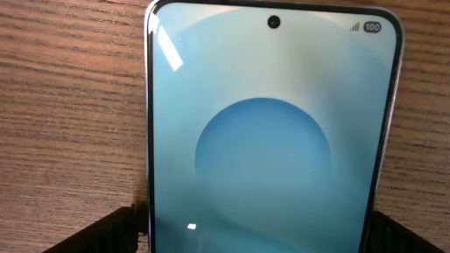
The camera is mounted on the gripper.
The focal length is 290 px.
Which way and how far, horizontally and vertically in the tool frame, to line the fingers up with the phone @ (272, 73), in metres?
Right by 0.007m and up by 0.050m.
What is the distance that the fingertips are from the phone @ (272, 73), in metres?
0.051m.
